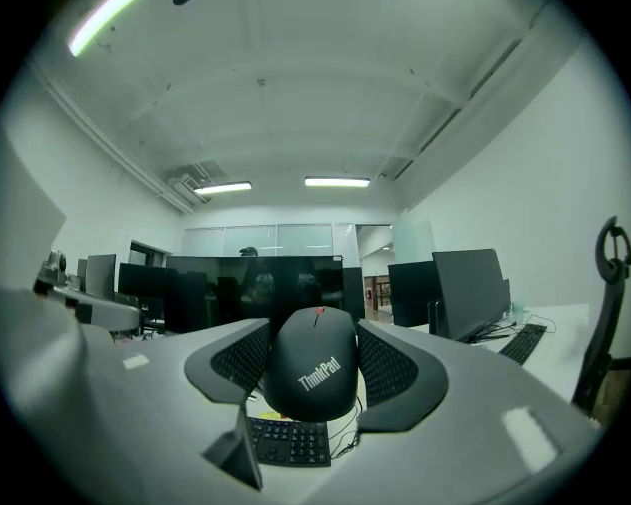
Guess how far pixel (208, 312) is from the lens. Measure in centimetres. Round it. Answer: Approximately 39 cm.
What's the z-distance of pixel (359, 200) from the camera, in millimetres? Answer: Approximately 3224 mm.
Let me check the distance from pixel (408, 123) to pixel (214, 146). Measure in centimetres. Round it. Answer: Approximately 326 cm.
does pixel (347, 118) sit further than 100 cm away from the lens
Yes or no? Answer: Yes.
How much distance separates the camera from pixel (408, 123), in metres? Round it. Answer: Approximately 1.43 m.
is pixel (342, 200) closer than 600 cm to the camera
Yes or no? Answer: Yes.
